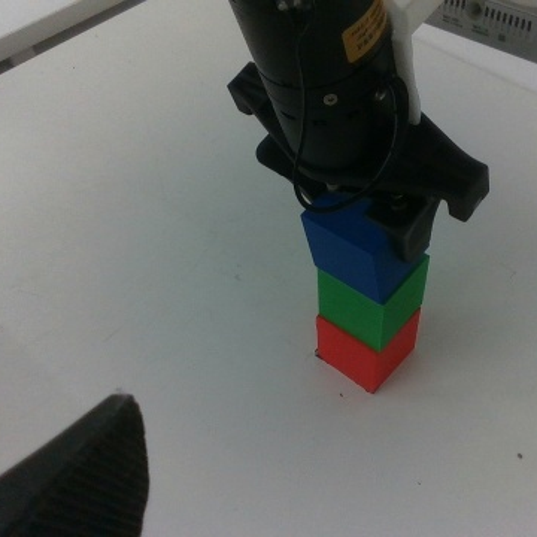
fingertips → the red cube at [363, 354]: 321 millimeters.
fingertips to the green cube at [369, 306]: 278 millimeters.
the blue cube at [357, 248] offset from gripper (L/R): Right 14 millimeters.
the blue cube at [357, 248] approach depth from fingertips: 233 millimeters.
